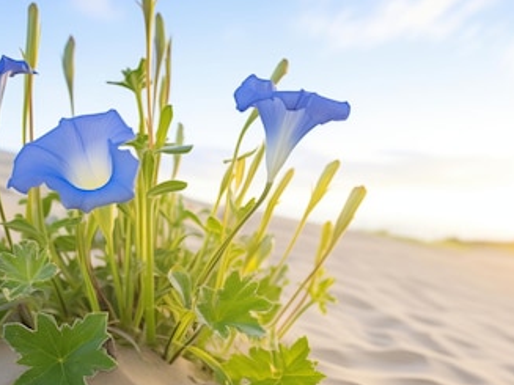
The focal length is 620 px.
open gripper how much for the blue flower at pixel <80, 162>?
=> 2.4 in
